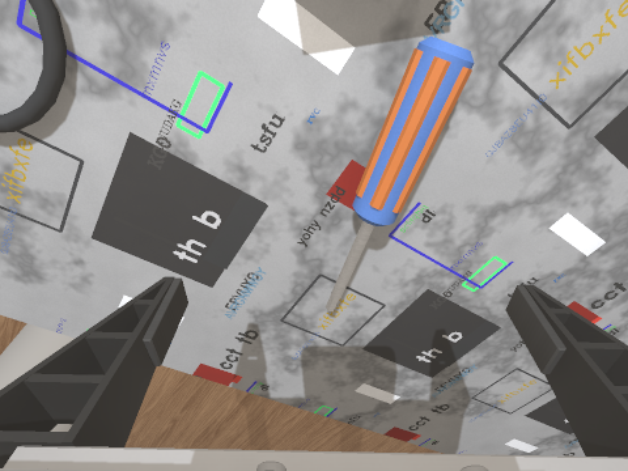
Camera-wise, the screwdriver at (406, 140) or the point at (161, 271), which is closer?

The screwdriver at (406, 140).

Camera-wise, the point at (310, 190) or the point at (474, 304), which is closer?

The point at (310, 190).

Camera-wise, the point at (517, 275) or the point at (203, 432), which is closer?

The point at (517, 275).

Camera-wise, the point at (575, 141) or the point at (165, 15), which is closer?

The point at (165, 15).

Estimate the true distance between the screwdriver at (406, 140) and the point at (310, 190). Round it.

5cm.

